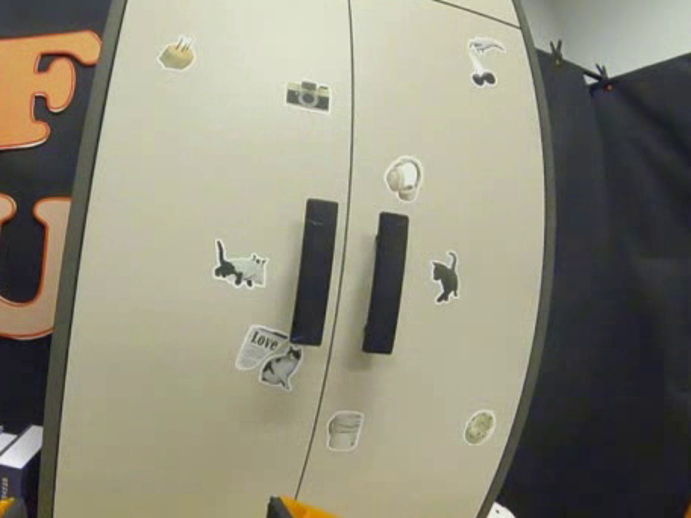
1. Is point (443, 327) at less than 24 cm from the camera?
no
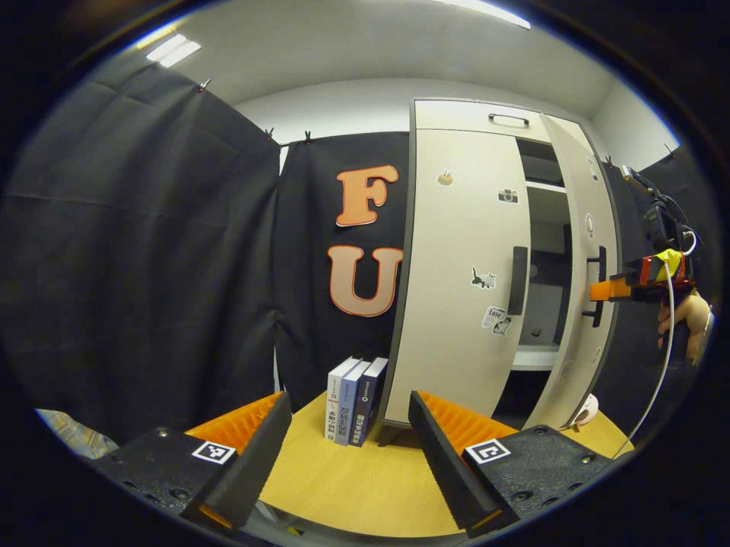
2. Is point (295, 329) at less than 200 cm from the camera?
yes
